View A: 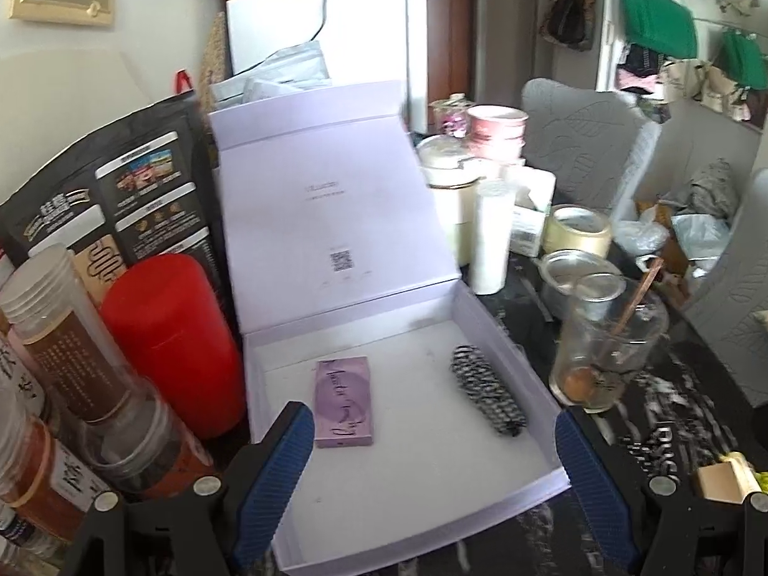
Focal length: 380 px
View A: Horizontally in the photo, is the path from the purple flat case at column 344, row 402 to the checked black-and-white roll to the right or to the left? right
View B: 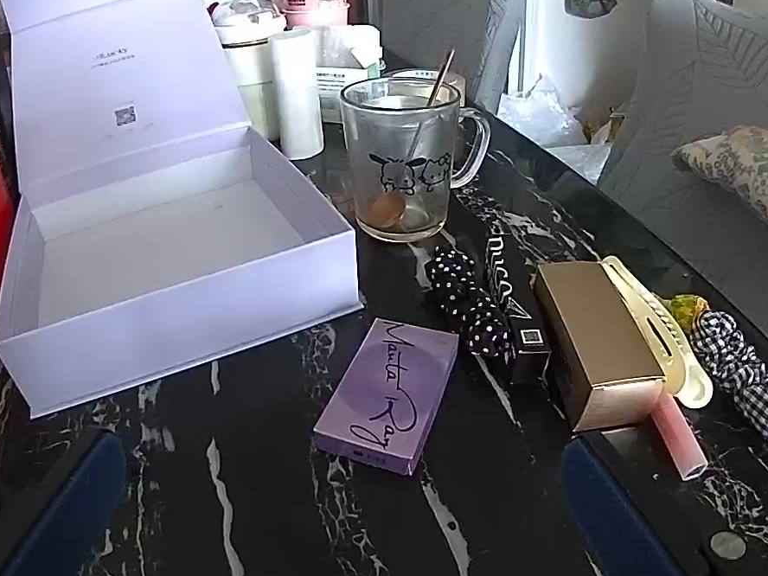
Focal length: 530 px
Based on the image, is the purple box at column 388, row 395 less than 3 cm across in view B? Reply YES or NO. NO
